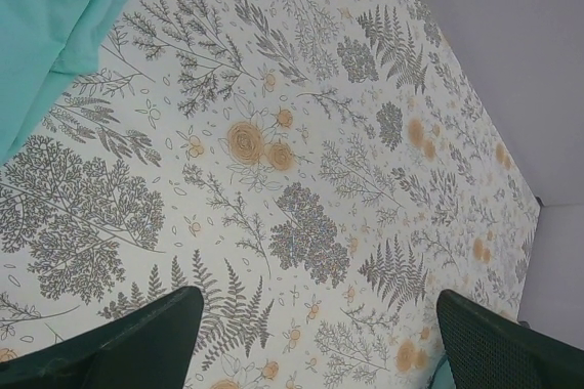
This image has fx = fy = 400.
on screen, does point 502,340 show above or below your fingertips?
Below
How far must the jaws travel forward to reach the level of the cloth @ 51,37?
180 millimeters
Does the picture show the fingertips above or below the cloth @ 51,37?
Below
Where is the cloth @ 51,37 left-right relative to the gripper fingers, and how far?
Left 169 millimeters
